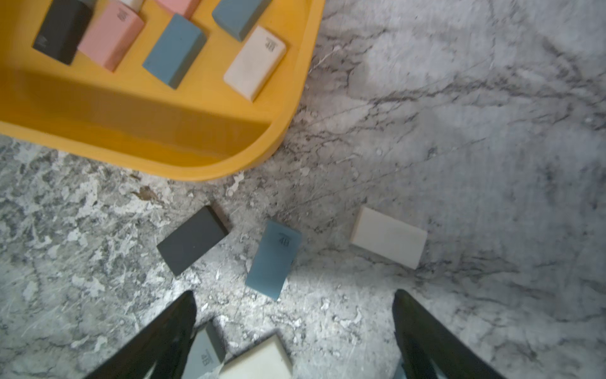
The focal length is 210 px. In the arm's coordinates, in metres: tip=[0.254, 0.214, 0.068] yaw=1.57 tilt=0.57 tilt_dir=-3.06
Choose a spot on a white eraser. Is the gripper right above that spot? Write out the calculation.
White eraser: pixel (259, 56)
Going straight down, the gripper lands at: (301, 268)
Gap right in the image ≈ -0.028 m
Gap up in the image ≈ 0.140 m
Image right, in the arm's axes = (cos(yaw), sin(yaw)) = (cos(1.57), sin(1.57)) = (0.001, 1.000)
Image up, in the arm's axes = (-sin(yaw), cos(yaw)) = (-1.000, 0.001)
Move = gap right · image right + gap up · image up = -0.028 · (0.001, 1.000) + 0.140 · (-1.000, 0.001) = (-0.140, -0.028) m
Target = tip + move = (0.254, 0.214) + (-0.140, -0.028) = (0.114, 0.186) m
Length of the move = √((-0.140)² + (-0.028)²) = 0.143 m
Lined up (within 0.02 m)? 0.143 ≥ 0.02, so no
